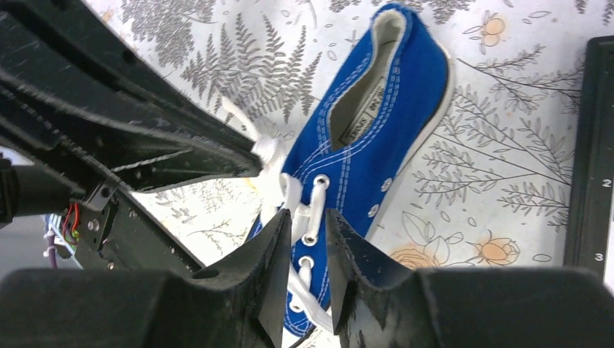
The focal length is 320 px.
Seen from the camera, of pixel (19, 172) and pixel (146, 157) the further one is pixel (19, 172).
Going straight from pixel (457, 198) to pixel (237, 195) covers 0.180 m.
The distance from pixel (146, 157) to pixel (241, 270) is 0.119 m.
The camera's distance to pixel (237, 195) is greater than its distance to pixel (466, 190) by 0.090 m.
